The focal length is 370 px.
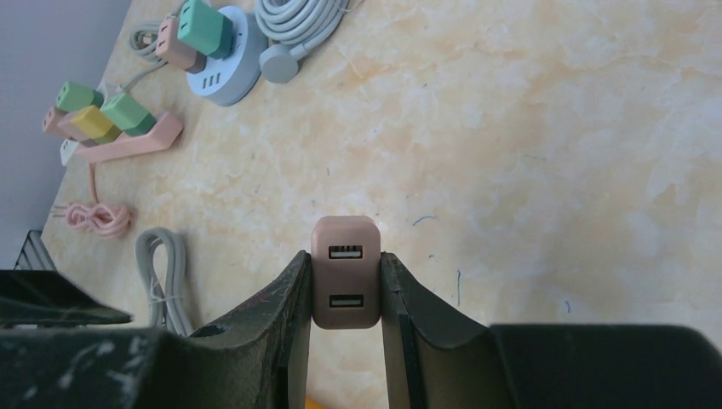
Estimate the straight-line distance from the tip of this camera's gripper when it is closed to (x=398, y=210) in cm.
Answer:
14.3

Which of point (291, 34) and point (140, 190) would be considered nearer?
point (291, 34)

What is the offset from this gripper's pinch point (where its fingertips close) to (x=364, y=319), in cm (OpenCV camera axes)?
(0.5, 2.1, -1.4)

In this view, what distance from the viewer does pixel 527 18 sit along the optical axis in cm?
25.8

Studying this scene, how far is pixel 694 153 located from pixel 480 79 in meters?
0.134

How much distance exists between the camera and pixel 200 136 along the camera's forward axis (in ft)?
1.480

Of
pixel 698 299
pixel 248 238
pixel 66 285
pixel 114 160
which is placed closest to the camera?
pixel 698 299

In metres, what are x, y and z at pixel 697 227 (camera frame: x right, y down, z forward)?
(0.176, 0.010, 0.190)

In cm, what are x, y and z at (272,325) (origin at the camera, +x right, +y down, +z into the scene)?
(-1.9, 2.4, 7.6)

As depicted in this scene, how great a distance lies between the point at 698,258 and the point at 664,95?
93 millimetres

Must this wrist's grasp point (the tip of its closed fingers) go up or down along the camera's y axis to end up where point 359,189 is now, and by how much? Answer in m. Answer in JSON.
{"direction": "up", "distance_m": 0.035}

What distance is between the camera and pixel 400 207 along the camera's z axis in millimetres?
286

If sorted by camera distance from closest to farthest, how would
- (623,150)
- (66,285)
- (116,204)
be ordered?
1. (623,150)
2. (66,285)
3. (116,204)

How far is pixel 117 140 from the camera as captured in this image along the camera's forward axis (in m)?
0.486

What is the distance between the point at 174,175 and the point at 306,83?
226 millimetres

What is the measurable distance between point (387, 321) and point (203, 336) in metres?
0.053

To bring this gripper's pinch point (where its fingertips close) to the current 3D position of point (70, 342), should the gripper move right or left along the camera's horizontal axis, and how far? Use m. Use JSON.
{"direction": "left", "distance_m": 0.022}

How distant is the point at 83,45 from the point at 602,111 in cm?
80.7

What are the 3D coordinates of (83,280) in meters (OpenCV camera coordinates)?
(-0.426, 0.113, 0.557)

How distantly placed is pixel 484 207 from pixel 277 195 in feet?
0.657

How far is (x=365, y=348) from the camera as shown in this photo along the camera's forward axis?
11.10 inches

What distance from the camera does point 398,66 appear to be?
310 millimetres

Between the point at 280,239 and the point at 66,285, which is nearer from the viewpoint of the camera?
the point at 66,285

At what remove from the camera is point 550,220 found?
22.9 cm

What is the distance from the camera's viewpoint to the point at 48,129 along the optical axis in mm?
537

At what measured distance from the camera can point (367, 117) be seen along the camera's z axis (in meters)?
0.319
